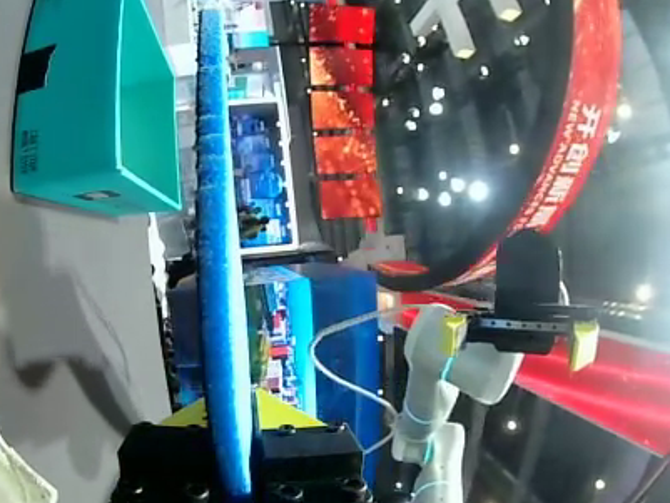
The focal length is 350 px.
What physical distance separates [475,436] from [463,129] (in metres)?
5.406

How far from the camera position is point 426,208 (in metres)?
6.845

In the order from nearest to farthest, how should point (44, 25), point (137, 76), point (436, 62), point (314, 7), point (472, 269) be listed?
point (44, 25), point (137, 76), point (472, 269), point (436, 62), point (314, 7)

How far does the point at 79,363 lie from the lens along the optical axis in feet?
1.287

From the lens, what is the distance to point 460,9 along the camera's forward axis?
4.955 metres

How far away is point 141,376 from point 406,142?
733.2cm

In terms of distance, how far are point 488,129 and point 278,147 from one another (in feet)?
12.951

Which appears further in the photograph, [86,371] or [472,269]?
[472,269]

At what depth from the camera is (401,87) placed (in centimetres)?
706.5

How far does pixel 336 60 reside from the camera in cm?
683.9

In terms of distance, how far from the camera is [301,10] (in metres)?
6.390

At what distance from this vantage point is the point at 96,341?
465 mm

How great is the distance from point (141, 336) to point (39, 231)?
454 mm

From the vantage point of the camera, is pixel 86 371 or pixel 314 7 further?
pixel 314 7

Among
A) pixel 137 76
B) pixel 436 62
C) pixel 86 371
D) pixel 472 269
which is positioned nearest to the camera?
pixel 86 371

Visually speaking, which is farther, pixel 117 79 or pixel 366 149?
pixel 366 149

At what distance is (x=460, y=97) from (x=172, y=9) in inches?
196.08

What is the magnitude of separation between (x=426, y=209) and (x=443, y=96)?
2232 millimetres

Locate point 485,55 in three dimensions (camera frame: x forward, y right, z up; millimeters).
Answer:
(4859, 2676, 3164)

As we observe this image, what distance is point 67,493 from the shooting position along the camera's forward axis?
0.268 meters

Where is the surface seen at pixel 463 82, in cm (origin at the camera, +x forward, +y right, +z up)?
(545.6, 240.5, 290.5)

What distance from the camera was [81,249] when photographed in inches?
17.54

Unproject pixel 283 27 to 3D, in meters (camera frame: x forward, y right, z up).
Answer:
(6.352, -0.836, 4.731)
